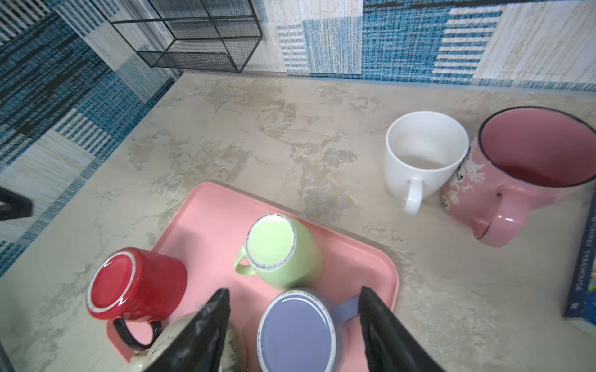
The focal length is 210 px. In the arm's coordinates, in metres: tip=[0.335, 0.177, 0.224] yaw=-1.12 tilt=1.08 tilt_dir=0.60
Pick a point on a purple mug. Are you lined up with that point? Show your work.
Purple mug: pixel (303, 334)
Spot straight below the gripper: (326, 318)
Error right in the image ≈ -0.022 m
Error up in the image ≈ -0.011 m
Image right, in the arm's axes = (cos(yaw), sin(yaw)) = (cos(-1.12), sin(-1.12)) = (0.436, -0.900)
Image up, in the arm's axes = (-sin(yaw), cos(yaw)) = (0.900, 0.436)
Move = error right * image right + error up * image up = -0.022 * (0.436, -0.900) + (-0.011) * (0.900, 0.436) = (-0.019, 0.015) m
New position = tip + move = (0.335, 0.177) + (-0.019, 0.015) = (0.316, 0.192) m
Length of the move = sqrt((-0.019)^2 + 0.015^2) = 0.024 m
Lined up (within 0.02 m)? 0.024 >= 0.02, so no
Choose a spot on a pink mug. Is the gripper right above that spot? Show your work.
Pink mug: pixel (530, 158)
Spot straight below the gripper: (326, 318)
Error right in the image ≈ 0.232 m
Error up in the image ≈ 0.134 m
Image right, in the arm's axes = (cos(yaw), sin(yaw)) = (cos(-1.12), sin(-1.12)) = (0.436, -0.900)
Image up, in the arm's axes = (-sin(yaw), cos(yaw)) = (0.900, 0.436)
Move = error right * image right + error up * image up = 0.232 * (0.436, -0.900) + 0.134 * (0.900, 0.436) = (0.222, -0.150) m
New position = tip + move = (0.335, 0.177) + (0.222, -0.150) = (0.557, 0.027) m
Length of the move = sqrt(0.222^2 + (-0.150)^2) = 0.268 m
Lined up (within 0.02 m)? 0.268 >= 0.02, so no
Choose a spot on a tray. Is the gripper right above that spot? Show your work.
Tray: pixel (203, 236)
Spot straight below the gripper: (326, 318)
Error right in the image ≈ -0.213 m
Error up in the image ≈ 0.122 m
Image right, in the arm's axes = (cos(yaw), sin(yaw)) = (cos(-1.12), sin(-1.12)) = (0.436, -0.900)
Image up, in the arm's axes = (-sin(yaw), cos(yaw)) = (0.900, 0.436)
Move = error right * image right + error up * image up = -0.213 * (0.436, -0.900) + 0.122 * (0.900, 0.436) = (0.017, 0.245) m
New position = tip + move = (0.335, 0.177) + (0.017, 0.245) = (0.352, 0.422) m
Length of the move = sqrt(0.017^2 + 0.245^2) = 0.246 m
Lined up (within 0.02 m)? 0.246 >= 0.02, so no
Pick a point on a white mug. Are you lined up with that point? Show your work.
White mug: pixel (427, 141)
Spot straight below the gripper: (326, 318)
Error right in the image ≈ 0.151 m
Error up in the image ≈ 0.189 m
Image right, in the arm's axes = (cos(yaw), sin(yaw)) = (cos(-1.12), sin(-1.12)) = (0.436, -0.900)
Image up, in the arm's axes = (-sin(yaw), cos(yaw)) = (0.900, 0.436)
Move = error right * image right + error up * image up = 0.151 * (0.436, -0.900) + 0.189 * (0.900, 0.436) = (0.236, -0.053) m
New position = tip + move = (0.335, 0.177) + (0.236, -0.053) = (0.571, 0.124) m
Length of the move = sqrt(0.236^2 + (-0.053)^2) = 0.242 m
Lined up (within 0.02 m)? 0.242 >= 0.02, so no
